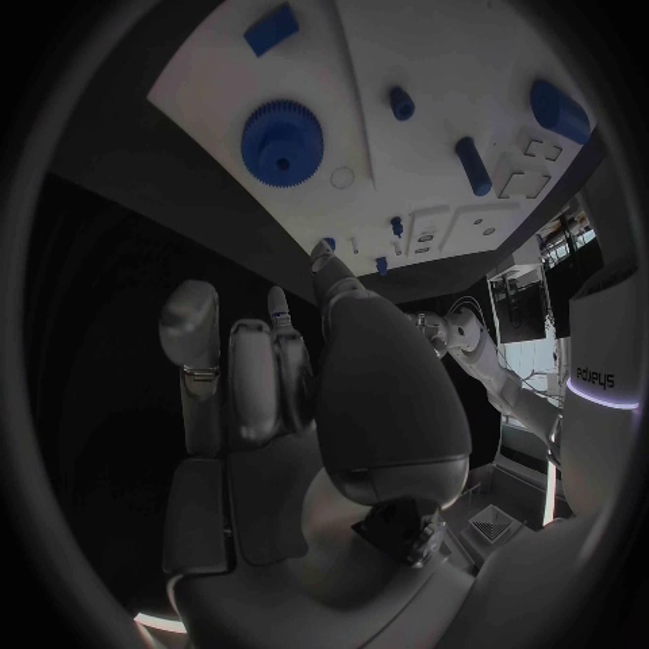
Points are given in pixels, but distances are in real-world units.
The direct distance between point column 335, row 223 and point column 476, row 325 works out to 16.3 inches.
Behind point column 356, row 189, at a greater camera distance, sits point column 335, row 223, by 2.0 inches.
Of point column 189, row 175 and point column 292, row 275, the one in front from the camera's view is point column 189, row 175.
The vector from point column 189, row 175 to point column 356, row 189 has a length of 6.3 inches.
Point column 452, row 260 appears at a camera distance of 13.3 inches.
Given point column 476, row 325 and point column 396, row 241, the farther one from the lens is point column 476, row 325.
